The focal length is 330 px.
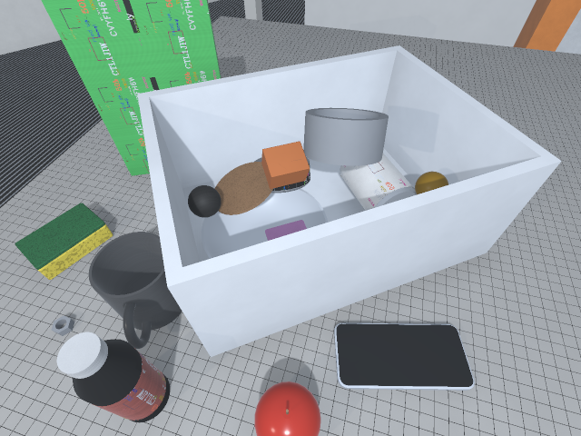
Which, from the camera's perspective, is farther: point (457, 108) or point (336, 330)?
point (457, 108)

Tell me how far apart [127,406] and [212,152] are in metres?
0.357

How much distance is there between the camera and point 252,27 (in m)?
0.998

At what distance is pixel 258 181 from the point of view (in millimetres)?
420

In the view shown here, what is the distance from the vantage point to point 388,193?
0.444 m

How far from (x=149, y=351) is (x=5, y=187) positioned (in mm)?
1776

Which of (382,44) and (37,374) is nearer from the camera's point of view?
(37,374)

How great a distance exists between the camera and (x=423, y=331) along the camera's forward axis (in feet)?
1.266

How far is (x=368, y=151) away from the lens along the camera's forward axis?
35.0cm

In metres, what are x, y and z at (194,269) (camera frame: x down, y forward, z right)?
(0.040, 0.256, -0.075)

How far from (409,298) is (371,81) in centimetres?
34.5

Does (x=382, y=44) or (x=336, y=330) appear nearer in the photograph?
(x=336, y=330)

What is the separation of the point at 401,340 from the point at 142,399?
0.915 feet

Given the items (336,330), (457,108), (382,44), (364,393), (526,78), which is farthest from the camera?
(382,44)

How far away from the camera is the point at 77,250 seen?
0.451m

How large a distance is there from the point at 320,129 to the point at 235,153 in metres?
0.225

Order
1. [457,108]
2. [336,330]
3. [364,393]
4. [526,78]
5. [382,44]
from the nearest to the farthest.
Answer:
[364,393], [336,330], [457,108], [526,78], [382,44]

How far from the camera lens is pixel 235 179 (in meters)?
0.440

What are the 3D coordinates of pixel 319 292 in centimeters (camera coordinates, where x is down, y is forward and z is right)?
(8.2, 35.6, 3.1)

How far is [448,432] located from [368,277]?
0.170 m

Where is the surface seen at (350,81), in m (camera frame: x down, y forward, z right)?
(-0.217, 0.516, 0.096)

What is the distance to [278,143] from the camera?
0.554m

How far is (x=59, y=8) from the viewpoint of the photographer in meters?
0.376
